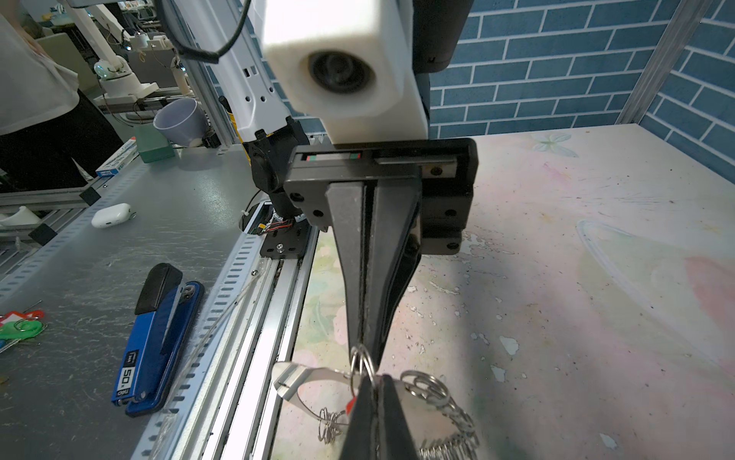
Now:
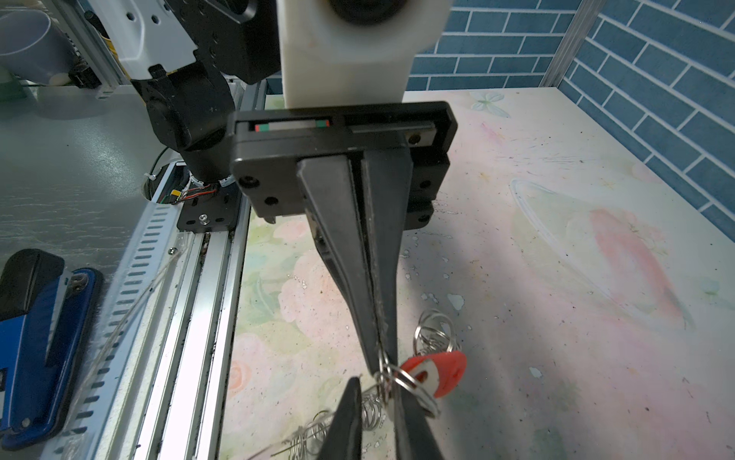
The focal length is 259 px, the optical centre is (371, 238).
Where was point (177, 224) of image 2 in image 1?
[260, 251]
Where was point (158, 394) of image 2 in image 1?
[231, 392]
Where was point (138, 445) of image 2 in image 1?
[211, 433]
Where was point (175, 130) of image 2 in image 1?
[268, 178]
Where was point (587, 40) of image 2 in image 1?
[673, 73]
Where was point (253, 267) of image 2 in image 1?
[314, 292]
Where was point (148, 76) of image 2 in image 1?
[254, 138]
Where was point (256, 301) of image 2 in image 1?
[314, 321]
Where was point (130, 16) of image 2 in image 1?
[247, 99]
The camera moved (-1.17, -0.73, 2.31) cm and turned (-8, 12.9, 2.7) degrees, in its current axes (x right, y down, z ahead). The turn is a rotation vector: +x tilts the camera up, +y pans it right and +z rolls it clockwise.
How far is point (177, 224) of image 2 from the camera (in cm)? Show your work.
Same point in image 1: (260, 251)
Lens distortion: small
With the camera's turn undone = (260, 251) rotated by (8, -12.9, -2.7) degrees = (182, 221)
Parallax in x = 182 - 177 = 5 px, too small to triangulate
Depth ≈ 34.6 cm
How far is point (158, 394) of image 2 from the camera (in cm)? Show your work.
Same point in image 1: (231, 392)
Lens distortion: small, but non-square pixels can throw off triangulation
Depth ≈ 23.8 cm
